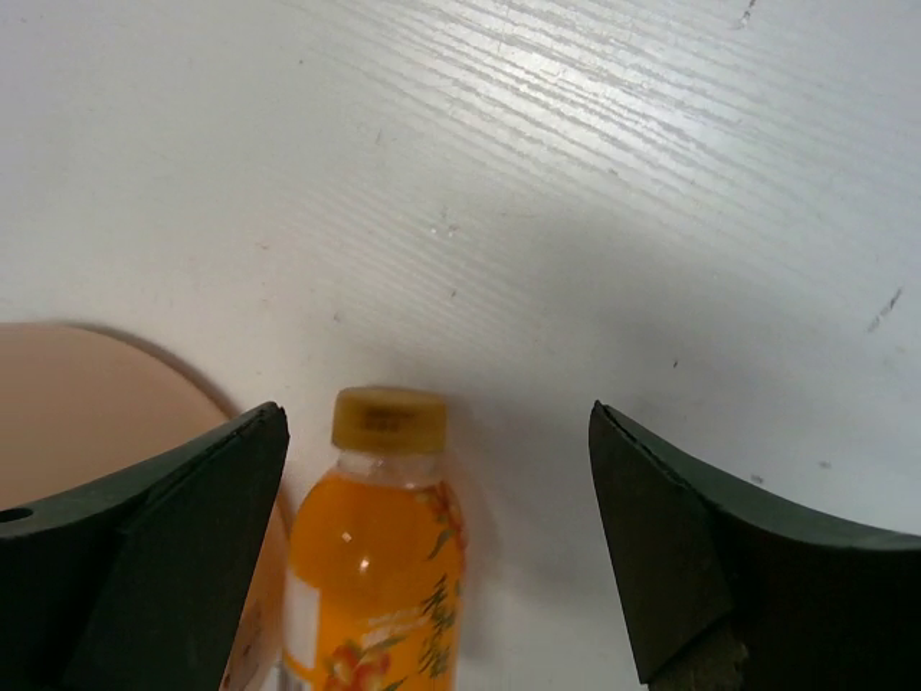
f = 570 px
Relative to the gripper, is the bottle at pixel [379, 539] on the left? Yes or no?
Yes
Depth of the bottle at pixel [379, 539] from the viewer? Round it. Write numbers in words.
Seven inches
